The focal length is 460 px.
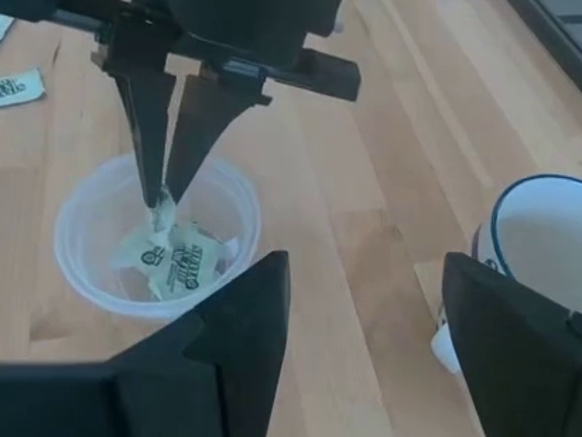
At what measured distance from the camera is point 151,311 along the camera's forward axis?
22.3 centimetres

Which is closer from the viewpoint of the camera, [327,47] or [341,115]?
[341,115]

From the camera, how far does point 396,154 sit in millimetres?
364

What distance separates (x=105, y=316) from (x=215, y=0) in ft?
0.628

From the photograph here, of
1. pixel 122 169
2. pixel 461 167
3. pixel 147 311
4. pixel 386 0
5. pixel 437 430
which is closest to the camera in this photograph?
pixel 147 311

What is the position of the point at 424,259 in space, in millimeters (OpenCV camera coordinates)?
(93, 28, 311)

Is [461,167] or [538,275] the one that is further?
[461,167]

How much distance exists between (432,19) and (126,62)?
1.292 ft

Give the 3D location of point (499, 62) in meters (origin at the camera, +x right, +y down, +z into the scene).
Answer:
(0.214, -0.160, 0.449)

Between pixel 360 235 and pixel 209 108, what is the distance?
144mm

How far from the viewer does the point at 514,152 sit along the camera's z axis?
0.378 metres

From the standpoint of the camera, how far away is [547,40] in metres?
0.474

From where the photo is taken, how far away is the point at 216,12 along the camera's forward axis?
164 mm

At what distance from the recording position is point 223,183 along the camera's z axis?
0.279m

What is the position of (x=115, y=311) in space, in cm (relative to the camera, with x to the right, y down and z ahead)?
(-8.2, 4.4, 22.2)

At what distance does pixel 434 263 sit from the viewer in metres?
0.309

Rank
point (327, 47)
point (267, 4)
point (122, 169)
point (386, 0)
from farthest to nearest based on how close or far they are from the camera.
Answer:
point (386, 0) > point (327, 47) > point (122, 169) > point (267, 4)

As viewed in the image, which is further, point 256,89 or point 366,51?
point 366,51

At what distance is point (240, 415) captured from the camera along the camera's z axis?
0.228 ft

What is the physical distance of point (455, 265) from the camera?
9.7cm

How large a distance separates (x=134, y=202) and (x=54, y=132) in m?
0.116

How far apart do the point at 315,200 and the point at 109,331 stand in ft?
0.517

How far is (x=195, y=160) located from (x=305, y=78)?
70 mm
